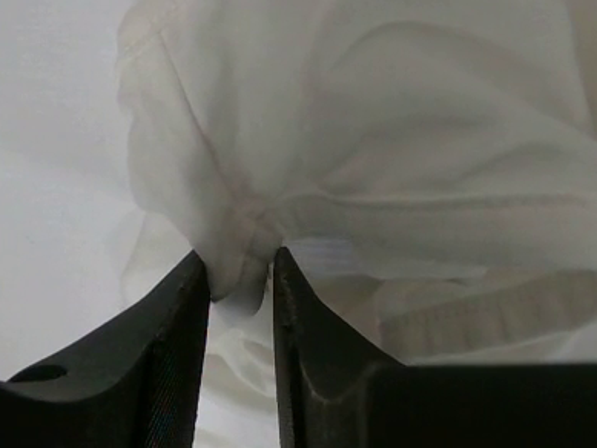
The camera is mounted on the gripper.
(1) If I'm looking through this camera, how far away is the spot at [408, 296]? In meters, please. Tell me briefly.
Solution: Close to 0.157 m.
(2) Work out whether the spot at [364, 255] or the spot at [590, 370] is the more distant one. Answer in a sentence.
Solution: My answer is the spot at [364, 255].
(3) Depth to the spot at [246, 273], please. In meters, please. Answer in a sentence.
Solution: I'd estimate 0.154 m.
(4) Need depth of the spot at [161, 2] from the camera. In meters, please. Answer in a sentence.
Solution: It's about 0.122 m away.
(5) From where this photo was taken, how far away is the spot at [567, 210]? In meters, please. Answer in a sentence.
Solution: I'd say 0.133 m.
(6) Length of the straight line joining the spot at [408, 296] and the spot at [246, 273]? In meters, please. Tell me briefly.
Solution: ~0.042 m
(7) From this vantage point, how far off is the spot at [330, 172]? In meters, please. Tell me briefly.
Solution: About 0.139 m from the camera.
